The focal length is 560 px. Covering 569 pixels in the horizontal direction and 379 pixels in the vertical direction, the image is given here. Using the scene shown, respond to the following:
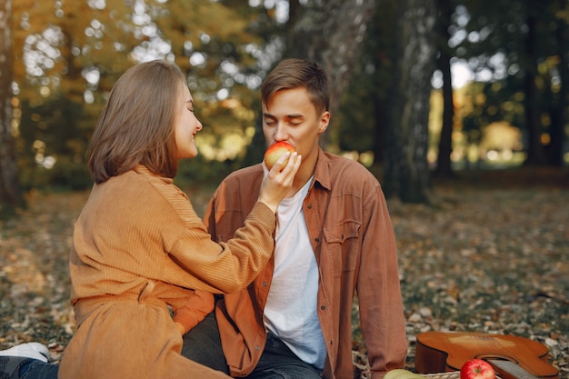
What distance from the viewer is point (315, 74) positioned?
320 centimetres

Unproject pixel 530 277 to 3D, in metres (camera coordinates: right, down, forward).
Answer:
(2.99, 1.07, 6.80)

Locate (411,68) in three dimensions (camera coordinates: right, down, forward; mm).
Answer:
(2610, -2488, 11516)

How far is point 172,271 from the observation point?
2.51m

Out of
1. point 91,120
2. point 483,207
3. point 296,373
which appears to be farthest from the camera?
point 91,120

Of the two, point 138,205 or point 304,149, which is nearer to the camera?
point 138,205

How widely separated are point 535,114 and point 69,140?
18650 millimetres

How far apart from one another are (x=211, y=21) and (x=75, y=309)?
15.3 metres

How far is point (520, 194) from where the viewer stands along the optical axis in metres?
16.4

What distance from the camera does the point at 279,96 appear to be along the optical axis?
3.14 meters

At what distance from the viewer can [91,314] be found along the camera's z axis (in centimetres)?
232

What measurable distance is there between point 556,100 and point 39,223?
20723 millimetres

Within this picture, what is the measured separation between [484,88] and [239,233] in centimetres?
2633

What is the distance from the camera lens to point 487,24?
74.5 feet

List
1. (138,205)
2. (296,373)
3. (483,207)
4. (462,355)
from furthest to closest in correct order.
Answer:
(483,207), (462,355), (296,373), (138,205)

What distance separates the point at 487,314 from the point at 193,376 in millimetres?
3888

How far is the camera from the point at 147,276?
7.95ft

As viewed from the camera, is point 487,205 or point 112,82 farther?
point 112,82

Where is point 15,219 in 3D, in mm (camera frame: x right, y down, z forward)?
(-5079, 567, 10578)

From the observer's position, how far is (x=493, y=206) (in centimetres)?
1370

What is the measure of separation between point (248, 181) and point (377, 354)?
1.23 m

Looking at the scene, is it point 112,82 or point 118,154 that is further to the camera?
point 112,82

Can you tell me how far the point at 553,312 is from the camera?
533 cm
